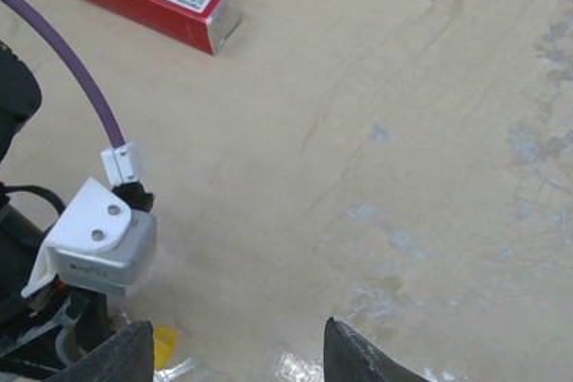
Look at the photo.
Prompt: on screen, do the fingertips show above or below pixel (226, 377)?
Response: Above.

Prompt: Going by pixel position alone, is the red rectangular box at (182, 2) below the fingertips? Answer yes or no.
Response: No.

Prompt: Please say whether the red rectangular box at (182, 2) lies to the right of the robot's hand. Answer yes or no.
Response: No.

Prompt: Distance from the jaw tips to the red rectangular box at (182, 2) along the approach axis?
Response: 0.389 m.

